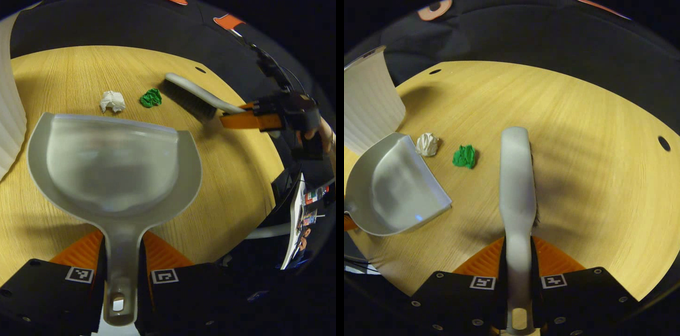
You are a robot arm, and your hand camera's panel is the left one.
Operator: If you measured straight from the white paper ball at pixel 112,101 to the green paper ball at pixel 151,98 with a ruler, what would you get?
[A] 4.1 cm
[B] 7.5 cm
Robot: B
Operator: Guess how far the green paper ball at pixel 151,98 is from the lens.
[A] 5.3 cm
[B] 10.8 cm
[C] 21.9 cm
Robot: C
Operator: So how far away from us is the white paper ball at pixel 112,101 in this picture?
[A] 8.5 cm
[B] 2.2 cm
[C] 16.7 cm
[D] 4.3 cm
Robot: C
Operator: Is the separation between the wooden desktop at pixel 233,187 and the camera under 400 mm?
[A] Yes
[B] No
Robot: A
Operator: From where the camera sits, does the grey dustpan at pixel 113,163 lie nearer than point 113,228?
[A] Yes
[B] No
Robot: B
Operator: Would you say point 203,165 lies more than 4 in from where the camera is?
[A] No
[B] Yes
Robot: B
